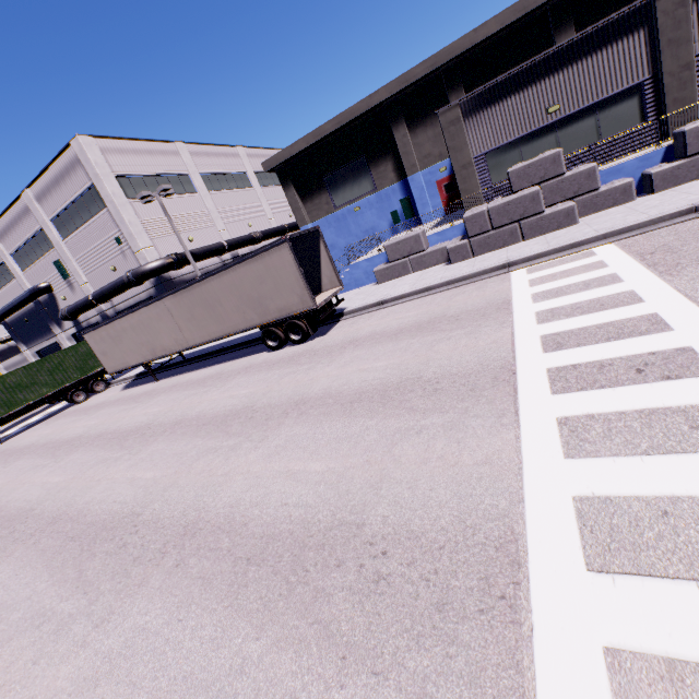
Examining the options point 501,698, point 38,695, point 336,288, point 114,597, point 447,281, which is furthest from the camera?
point 336,288

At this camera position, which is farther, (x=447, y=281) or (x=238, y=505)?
(x=447, y=281)

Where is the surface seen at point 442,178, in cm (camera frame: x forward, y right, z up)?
(2488, 665, 1217)

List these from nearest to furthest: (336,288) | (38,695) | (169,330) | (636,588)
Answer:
(636,588) → (38,695) → (336,288) → (169,330)

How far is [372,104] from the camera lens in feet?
77.9

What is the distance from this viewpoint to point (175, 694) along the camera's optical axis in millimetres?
3428

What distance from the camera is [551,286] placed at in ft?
30.7

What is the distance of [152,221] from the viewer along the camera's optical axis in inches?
1011

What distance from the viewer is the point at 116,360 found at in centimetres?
1977

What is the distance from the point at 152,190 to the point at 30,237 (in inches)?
468

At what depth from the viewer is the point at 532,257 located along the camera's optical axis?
12.0 metres

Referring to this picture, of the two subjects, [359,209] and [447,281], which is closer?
[447,281]

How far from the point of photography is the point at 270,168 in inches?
1116

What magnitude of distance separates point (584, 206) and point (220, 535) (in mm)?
16607

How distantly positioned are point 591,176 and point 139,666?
18194 mm

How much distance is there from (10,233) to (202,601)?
127 feet

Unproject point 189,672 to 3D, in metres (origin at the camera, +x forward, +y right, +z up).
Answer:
(3.57, -1.64, -3.30)

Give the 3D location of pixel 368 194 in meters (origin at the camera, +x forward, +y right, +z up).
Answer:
(27.41, 1.50, 12.12)

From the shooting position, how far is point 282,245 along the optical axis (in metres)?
12.7

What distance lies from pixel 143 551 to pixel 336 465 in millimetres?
3468

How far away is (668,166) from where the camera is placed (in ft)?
41.2

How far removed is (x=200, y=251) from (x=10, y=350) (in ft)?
195

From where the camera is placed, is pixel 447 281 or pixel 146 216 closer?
pixel 447 281
